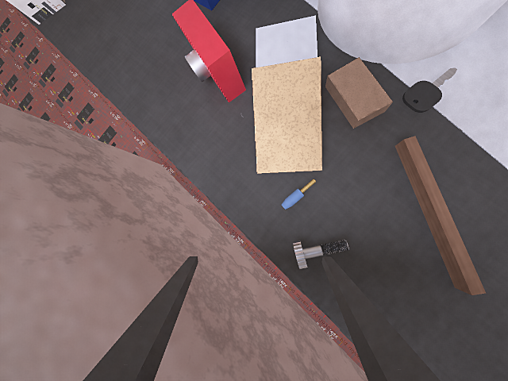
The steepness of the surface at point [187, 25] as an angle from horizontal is 0 degrees.
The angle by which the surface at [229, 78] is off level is 90 degrees.
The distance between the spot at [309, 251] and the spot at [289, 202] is 48 millimeters.
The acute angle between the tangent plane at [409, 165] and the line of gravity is 1 degree.
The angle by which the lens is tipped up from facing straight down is 15 degrees.
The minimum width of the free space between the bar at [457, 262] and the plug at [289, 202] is 78 millimeters.
